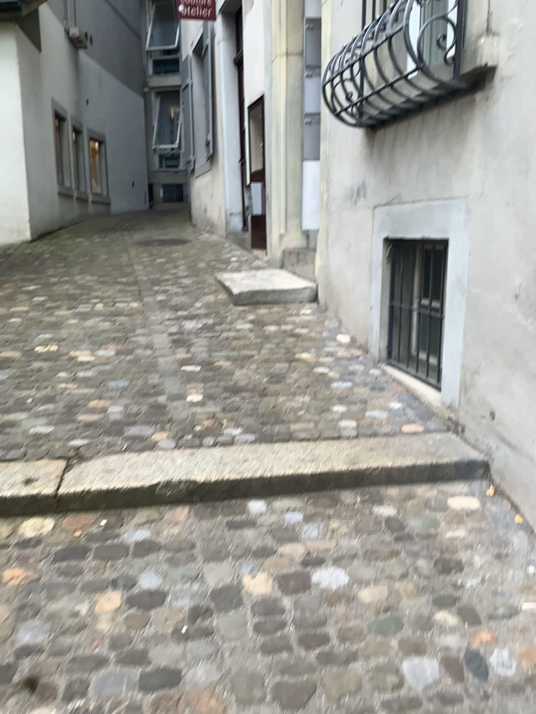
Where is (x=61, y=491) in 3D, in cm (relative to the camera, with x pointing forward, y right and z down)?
(223, -77, 53)

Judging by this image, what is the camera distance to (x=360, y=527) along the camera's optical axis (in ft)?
7.00

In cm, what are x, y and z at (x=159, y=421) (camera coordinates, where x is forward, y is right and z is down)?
(269, -49, 33)

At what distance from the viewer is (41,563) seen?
1.92 meters

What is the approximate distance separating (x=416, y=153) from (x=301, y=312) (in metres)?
1.55

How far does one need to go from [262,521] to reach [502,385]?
1.08 metres

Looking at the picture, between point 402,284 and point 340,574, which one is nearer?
point 340,574

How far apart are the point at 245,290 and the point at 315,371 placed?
59.4 inches

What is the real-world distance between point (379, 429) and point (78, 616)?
1.48 m

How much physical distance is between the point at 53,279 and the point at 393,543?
3899mm

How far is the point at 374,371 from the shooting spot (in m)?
3.38

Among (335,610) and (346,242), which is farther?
(346,242)

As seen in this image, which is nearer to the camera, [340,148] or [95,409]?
[95,409]

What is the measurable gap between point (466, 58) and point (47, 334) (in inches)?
108

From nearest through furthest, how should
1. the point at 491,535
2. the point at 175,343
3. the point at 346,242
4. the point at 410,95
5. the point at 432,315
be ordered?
1. the point at 491,535
2. the point at 410,95
3. the point at 432,315
4. the point at 175,343
5. the point at 346,242

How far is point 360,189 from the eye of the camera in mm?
3764

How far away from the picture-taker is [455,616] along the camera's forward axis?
1.77 m

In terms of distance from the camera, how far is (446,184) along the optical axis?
2688mm

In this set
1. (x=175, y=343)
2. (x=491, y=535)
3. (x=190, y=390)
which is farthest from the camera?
(x=175, y=343)

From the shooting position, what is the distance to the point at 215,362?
3348 millimetres

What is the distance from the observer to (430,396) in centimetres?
299

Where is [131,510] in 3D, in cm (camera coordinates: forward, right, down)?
(216, -49, 59)

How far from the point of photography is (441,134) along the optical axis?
107 inches
